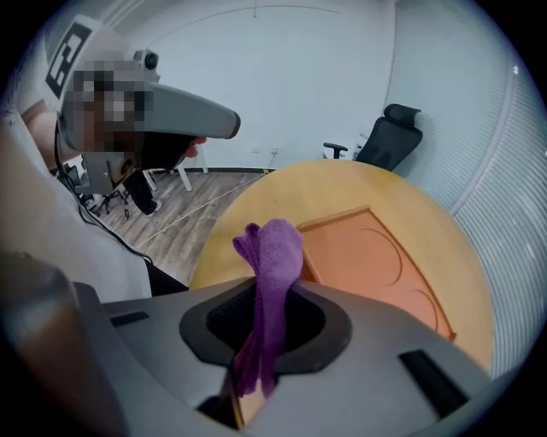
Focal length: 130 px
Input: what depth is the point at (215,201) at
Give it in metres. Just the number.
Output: 1.523
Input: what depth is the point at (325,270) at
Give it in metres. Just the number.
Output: 0.129
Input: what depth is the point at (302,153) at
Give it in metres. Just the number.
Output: 1.677
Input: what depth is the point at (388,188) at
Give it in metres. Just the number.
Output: 0.392
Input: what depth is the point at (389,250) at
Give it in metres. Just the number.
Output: 0.139
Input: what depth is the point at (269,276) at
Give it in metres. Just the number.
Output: 0.080
